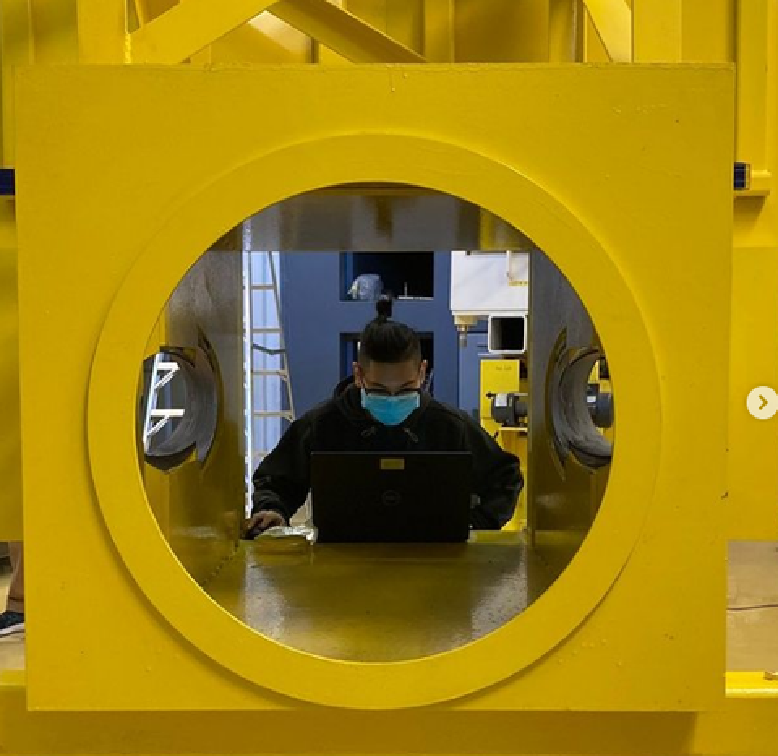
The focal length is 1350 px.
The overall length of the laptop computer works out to 0.33 m.
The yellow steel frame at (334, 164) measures 1.02 m across.
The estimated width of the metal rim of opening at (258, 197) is 0.82 m.
